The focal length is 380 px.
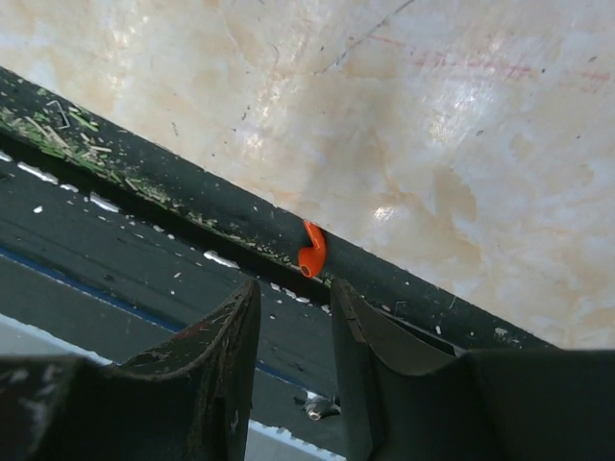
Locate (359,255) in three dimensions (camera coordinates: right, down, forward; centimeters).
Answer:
(2.7, 1.2, 19.6)

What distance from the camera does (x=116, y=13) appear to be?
13.9 cm

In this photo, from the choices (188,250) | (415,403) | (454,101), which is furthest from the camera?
(188,250)

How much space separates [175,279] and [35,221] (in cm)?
7.9

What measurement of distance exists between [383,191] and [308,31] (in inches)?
2.71

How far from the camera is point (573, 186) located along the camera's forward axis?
147 mm

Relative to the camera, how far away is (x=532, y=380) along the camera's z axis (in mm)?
33

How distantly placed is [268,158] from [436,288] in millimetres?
114

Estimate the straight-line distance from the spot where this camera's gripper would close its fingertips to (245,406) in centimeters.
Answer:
5.5

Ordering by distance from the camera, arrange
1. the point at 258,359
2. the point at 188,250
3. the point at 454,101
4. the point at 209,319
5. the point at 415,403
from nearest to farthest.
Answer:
the point at 415,403, the point at 209,319, the point at 454,101, the point at 188,250, the point at 258,359

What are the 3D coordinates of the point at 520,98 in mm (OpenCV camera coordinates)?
(76, -48, 133)

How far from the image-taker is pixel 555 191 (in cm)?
14.9

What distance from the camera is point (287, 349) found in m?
0.217

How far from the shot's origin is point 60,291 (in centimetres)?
21.5

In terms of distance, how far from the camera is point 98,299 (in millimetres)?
213

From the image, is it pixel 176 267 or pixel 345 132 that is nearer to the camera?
pixel 345 132

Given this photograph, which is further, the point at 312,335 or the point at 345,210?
the point at 312,335

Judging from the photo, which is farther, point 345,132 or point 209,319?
point 345,132

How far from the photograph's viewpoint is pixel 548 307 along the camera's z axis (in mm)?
179

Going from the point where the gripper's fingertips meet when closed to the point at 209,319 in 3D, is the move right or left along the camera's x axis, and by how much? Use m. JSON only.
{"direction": "left", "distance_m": 0.023}

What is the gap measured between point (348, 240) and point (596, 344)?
0.136m

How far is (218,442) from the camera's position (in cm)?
7.0

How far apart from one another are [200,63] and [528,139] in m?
0.128

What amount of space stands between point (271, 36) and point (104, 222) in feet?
0.409

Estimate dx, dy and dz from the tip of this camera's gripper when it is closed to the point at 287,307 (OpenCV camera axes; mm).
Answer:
(-7, 19, 52)

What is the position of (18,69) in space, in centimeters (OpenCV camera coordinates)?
(-12.1, -6.9, 15.7)

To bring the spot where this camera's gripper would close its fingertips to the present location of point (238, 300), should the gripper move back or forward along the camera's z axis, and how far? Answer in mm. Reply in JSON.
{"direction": "back", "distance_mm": 32}
